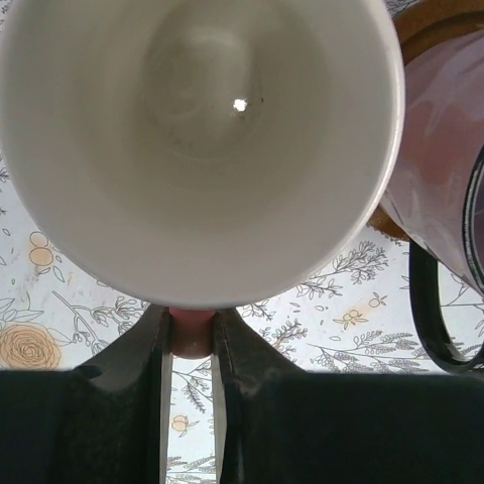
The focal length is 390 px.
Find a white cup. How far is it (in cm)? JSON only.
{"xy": [212, 212], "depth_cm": 10.5}
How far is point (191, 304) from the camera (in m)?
0.089
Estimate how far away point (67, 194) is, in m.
0.087
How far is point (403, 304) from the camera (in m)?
0.218
